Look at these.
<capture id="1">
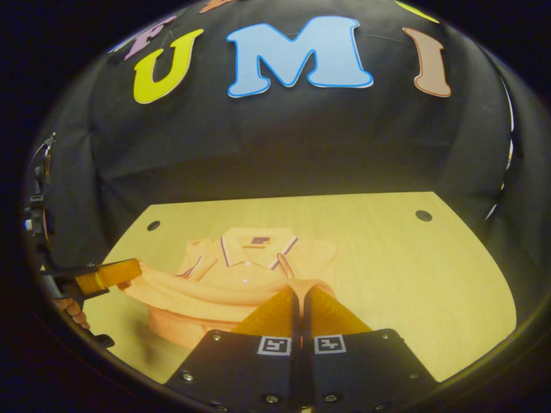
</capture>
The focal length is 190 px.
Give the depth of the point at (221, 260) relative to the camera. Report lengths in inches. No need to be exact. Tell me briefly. 14 inches, roughly.
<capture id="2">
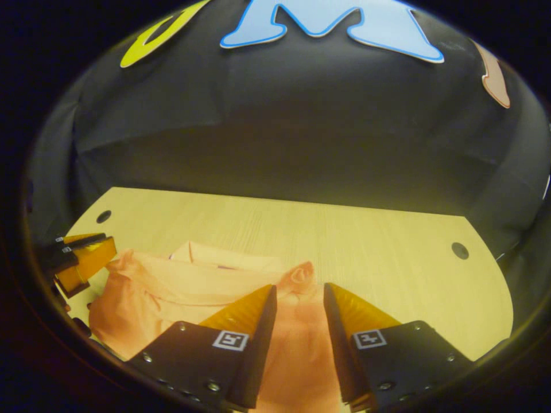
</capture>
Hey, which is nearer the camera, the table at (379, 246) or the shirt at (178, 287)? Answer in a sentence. The shirt is nearer the lens.
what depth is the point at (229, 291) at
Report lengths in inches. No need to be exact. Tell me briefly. About 8 inches from the camera.
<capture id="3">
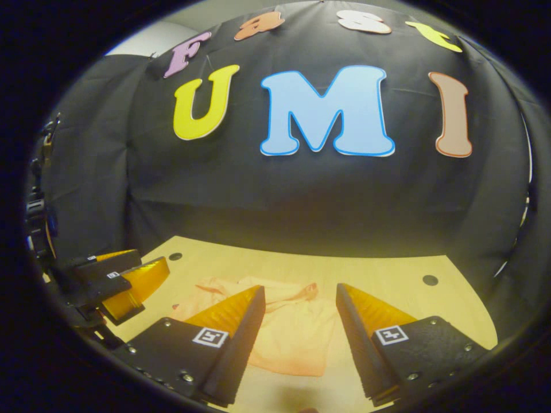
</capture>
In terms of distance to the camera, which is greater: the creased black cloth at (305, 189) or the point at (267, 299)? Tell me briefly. The creased black cloth at (305, 189).
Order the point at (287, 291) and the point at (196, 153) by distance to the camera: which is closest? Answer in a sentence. It's the point at (287, 291).
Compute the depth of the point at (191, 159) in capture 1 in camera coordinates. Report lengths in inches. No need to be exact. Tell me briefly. 20 inches or so.
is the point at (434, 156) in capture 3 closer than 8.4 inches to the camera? No.
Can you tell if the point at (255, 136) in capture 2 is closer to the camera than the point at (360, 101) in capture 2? No.
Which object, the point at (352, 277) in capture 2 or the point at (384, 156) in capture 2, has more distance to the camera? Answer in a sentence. The point at (384, 156) in capture 2 is farther.
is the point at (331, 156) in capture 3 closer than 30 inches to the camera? Yes.
